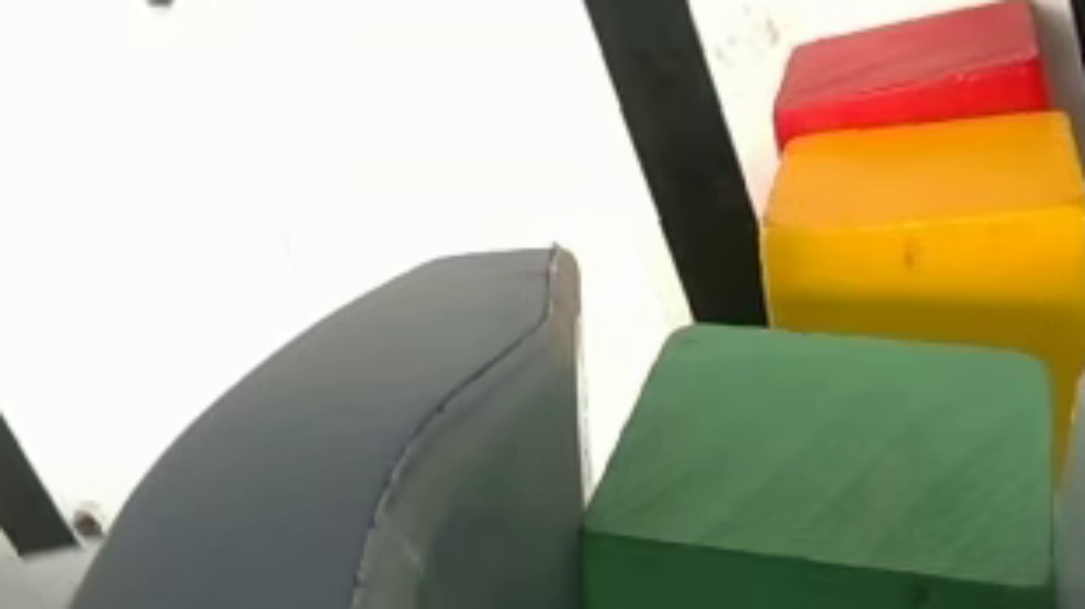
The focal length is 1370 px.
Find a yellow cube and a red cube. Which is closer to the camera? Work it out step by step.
Yellow cube: at (925, 236), depth ≈ 16.7 cm
Red cube: at (904, 68), depth ≈ 20.8 cm
Comparison: 16.7 < 20.8
Answer: yellow cube
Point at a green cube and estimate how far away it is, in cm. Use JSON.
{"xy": [824, 568], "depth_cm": 11.5}
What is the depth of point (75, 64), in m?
0.276
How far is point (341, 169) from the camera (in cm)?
27.3
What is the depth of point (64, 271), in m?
0.301
